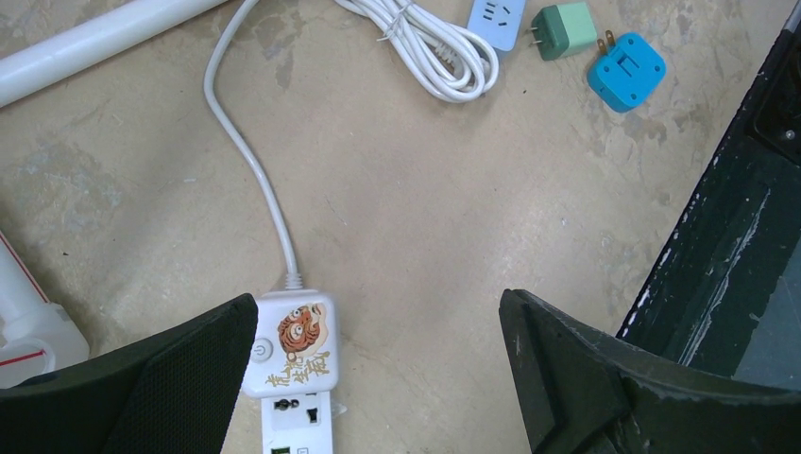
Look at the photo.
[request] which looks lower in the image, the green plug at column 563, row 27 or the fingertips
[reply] The fingertips.
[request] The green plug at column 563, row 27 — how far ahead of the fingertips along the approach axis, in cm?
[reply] 29.0 cm.
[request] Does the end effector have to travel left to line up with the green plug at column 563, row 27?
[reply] No.
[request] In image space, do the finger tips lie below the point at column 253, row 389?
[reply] No.
